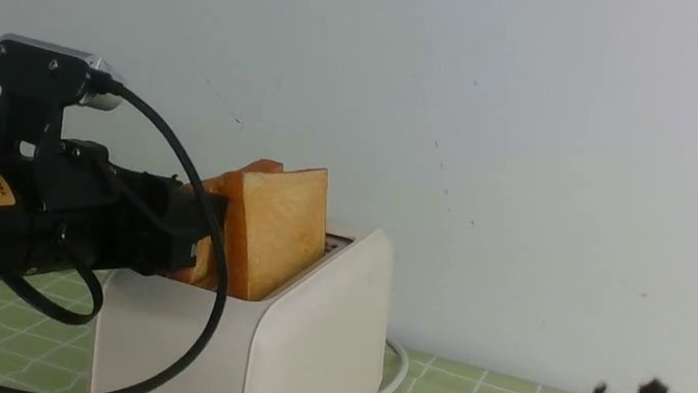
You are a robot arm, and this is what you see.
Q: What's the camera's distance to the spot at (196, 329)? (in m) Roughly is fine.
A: The camera is 0.52 m from the spot at (196, 329).
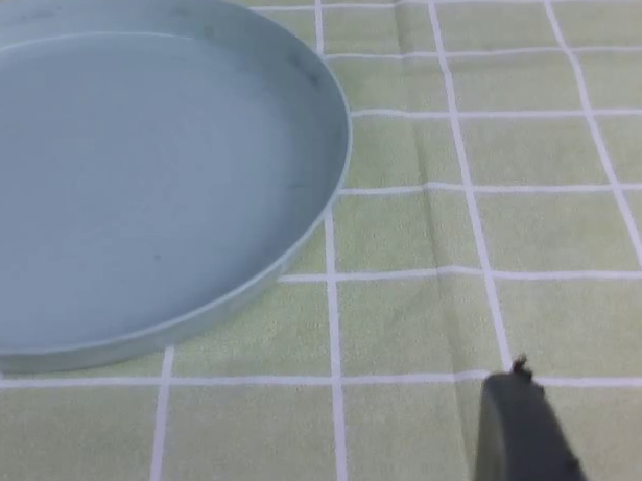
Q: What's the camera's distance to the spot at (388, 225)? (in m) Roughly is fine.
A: The camera is 0.31 m from the spot at (388, 225).
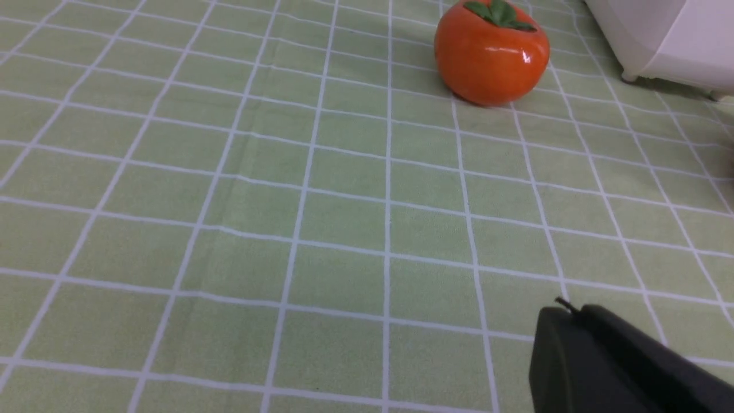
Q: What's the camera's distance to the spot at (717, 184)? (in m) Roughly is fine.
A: The camera is 0.36 m from the spot at (717, 184).
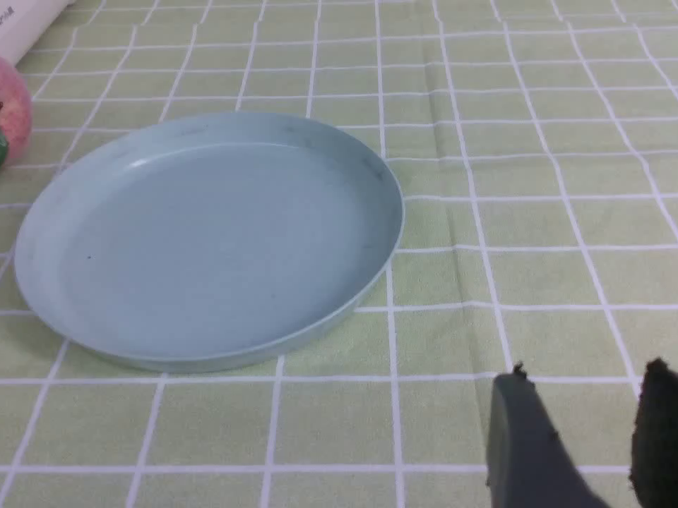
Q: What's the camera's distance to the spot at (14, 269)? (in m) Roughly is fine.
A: The camera is 0.30 m from the spot at (14, 269).
